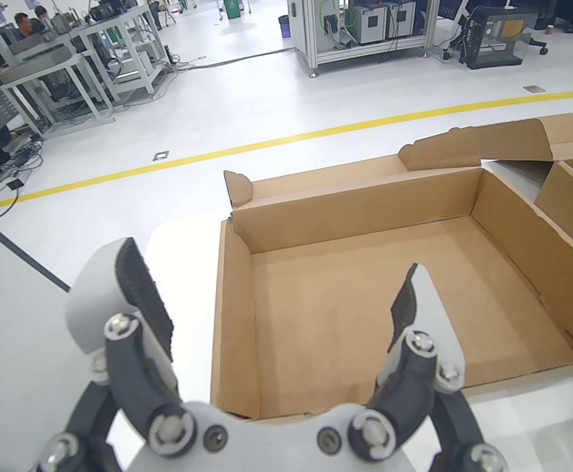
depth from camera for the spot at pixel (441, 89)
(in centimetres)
226.8 cm
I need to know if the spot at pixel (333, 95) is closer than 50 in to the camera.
no
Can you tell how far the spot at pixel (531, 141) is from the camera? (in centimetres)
34.8 cm
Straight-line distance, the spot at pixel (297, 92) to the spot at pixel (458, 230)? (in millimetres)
2659 mm
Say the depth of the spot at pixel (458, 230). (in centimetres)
33.9 cm
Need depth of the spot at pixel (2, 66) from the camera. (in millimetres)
2833 mm
